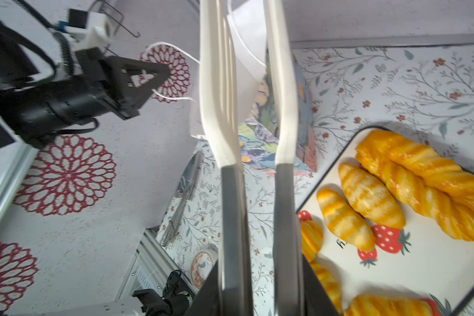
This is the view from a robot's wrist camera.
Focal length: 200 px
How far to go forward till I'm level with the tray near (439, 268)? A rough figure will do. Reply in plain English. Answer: 0.14 m or so.
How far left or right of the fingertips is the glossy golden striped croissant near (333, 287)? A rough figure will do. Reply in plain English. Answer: Around 0.12 m to the right.
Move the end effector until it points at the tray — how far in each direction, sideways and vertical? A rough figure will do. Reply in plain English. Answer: Go 0.28 m to the right and 0.20 m down.
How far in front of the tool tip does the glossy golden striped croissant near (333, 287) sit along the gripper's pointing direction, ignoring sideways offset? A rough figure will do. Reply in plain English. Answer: The glossy golden striped croissant near (333, 287): 0.15 m.
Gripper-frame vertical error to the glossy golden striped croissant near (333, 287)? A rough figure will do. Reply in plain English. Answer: Just 0.26 m down.
